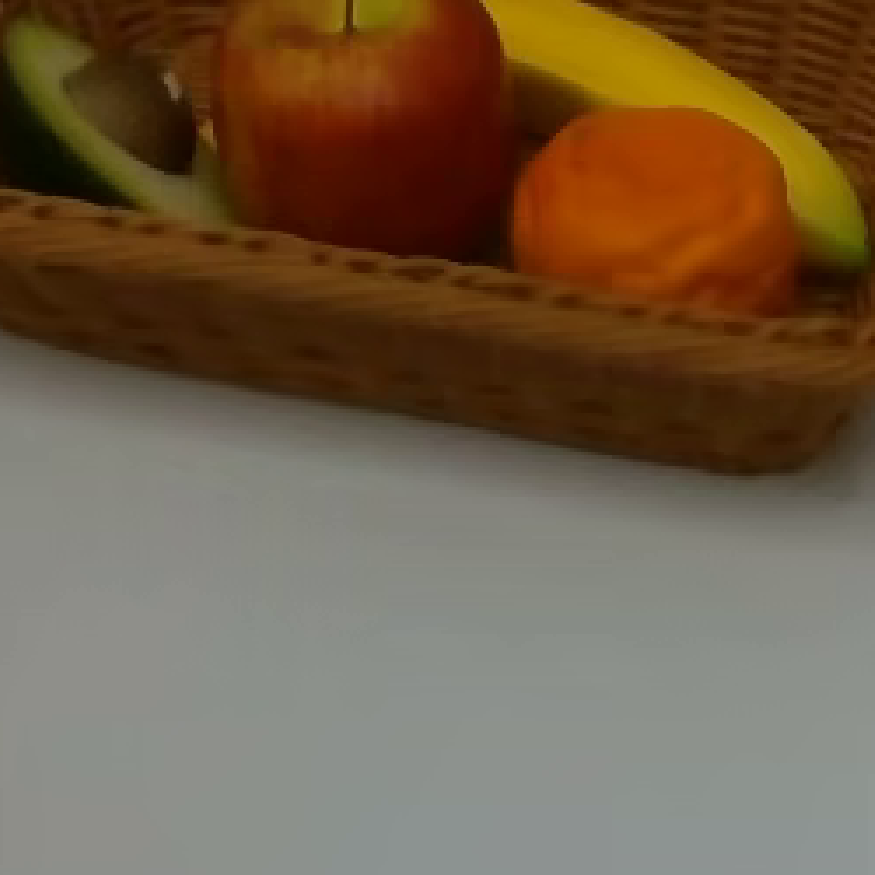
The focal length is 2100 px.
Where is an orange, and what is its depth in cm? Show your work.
Position in the image: (649, 201)
Edges: (523, 177), (795, 225)
Size in the image = √((795 − 523)² + (225 − 177)²) = 276 px
Physical size ≈ 7.0 cm
Depth = focal length × physical size / size in the image = 2100 × 7.0 / 276 = 53.3 cm
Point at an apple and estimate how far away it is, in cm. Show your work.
Position in the image: (358, 71)
Edges: (218, 110), (509, 110)
Size in the image = 509 − 218 = 291 px
Physical size ≈ 7.5 cm
Depth = focal length × physical size / size in the image = 2100 × 7.5 / 291 = 54.1 cm
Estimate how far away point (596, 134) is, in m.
0.542
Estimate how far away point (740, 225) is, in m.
0.523
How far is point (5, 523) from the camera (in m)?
0.534
